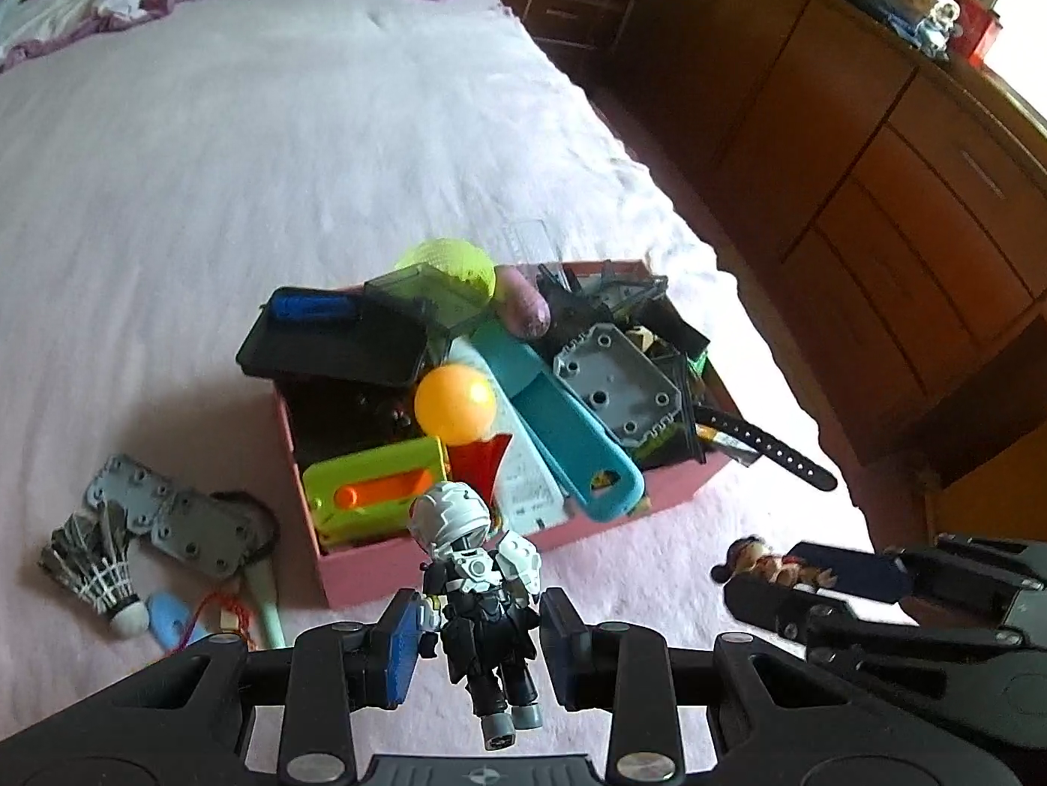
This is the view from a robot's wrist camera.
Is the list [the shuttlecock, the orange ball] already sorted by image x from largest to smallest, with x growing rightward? No.
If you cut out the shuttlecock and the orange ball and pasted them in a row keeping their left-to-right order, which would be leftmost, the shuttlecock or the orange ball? The shuttlecock.
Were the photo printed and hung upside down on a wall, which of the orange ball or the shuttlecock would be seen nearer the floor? The orange ball.
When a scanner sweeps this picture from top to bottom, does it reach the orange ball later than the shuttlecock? No.
